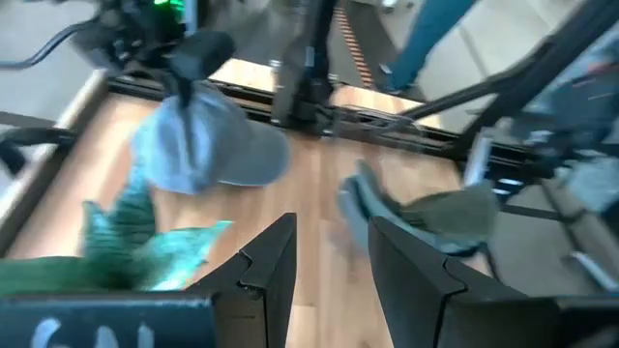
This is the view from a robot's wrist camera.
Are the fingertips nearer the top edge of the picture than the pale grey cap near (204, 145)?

no

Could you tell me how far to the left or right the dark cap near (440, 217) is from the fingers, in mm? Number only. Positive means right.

+167

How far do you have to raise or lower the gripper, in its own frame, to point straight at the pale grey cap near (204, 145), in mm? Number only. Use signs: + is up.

-50

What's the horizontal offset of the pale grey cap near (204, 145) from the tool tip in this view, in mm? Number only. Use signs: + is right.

-158

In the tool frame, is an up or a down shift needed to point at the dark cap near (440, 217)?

down

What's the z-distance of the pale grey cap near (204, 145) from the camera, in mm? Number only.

427

